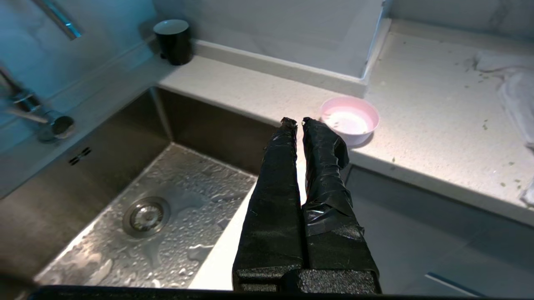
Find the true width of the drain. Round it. around 11 centimetres
